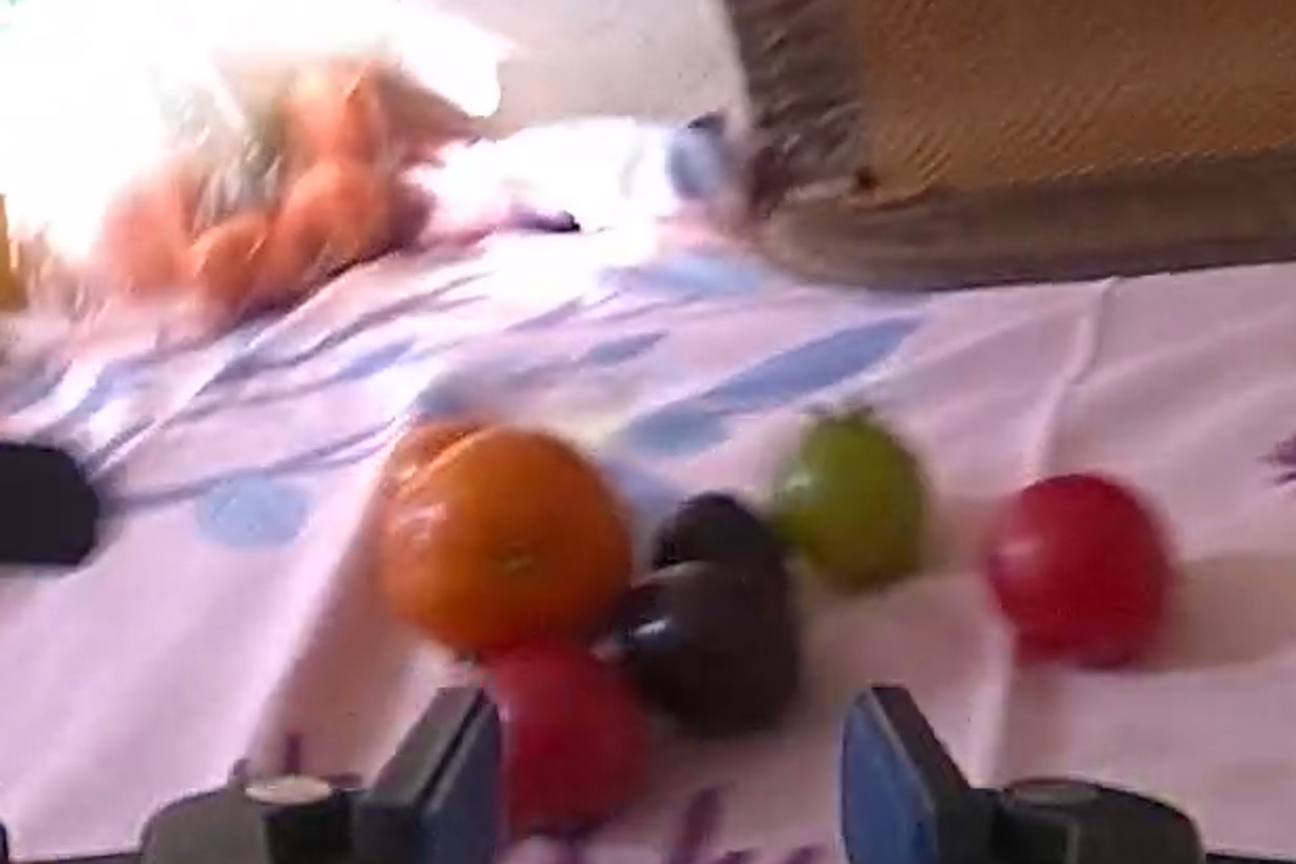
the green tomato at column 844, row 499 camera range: 267 millimeters
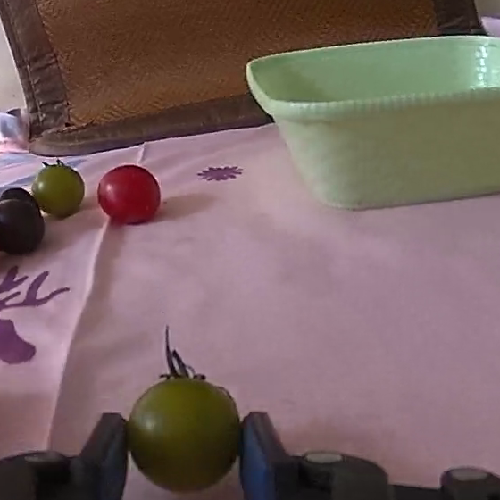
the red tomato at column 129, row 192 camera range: 320 millimeters
